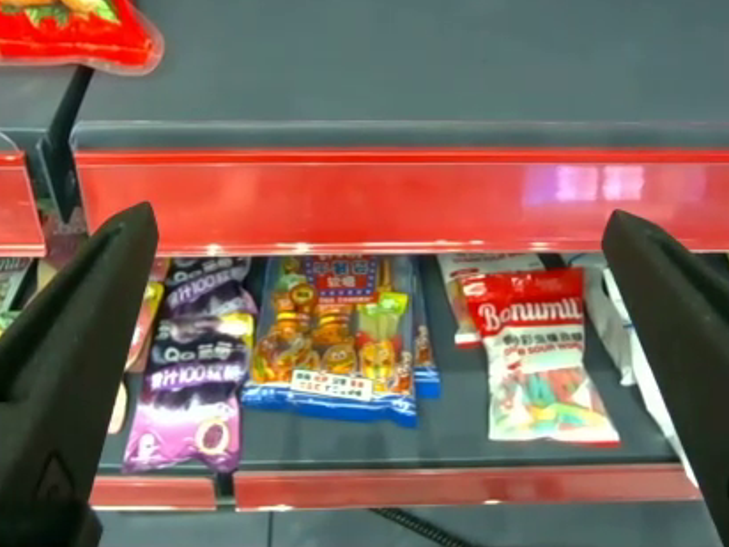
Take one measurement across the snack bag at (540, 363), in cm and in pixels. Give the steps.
Physical size ~ 16.5 cm
Endpoints: (525, 274), (553, 438)
Apparent size = sqrt((553 - 525)**2 + (438 - 274)**2) = 166 px
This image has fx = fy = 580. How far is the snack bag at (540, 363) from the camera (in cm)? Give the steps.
Distance = focal length * physical size / apparent size = 580 * 16.5 / 166 = 57.7 cm
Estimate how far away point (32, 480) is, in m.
0.070
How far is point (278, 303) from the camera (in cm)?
57.4
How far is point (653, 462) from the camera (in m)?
0.516
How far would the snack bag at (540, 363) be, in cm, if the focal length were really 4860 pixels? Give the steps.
Distance = focal length * physical size / apparent size = 4860 * 16.5 / 166 = 483.1 cm
